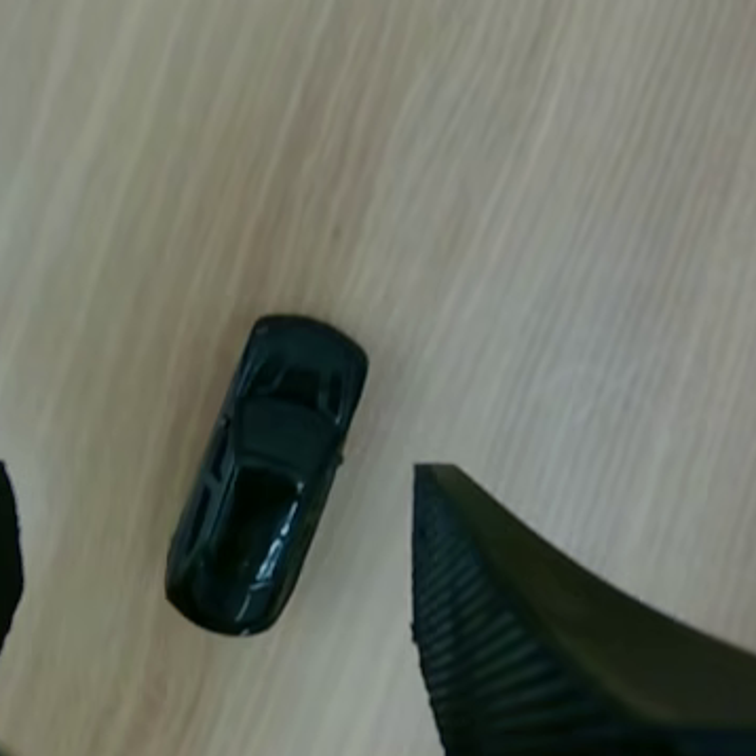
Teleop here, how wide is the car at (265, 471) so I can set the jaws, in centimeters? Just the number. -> 2.7
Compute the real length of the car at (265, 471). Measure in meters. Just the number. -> 0.069
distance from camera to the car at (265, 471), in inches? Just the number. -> 6.7
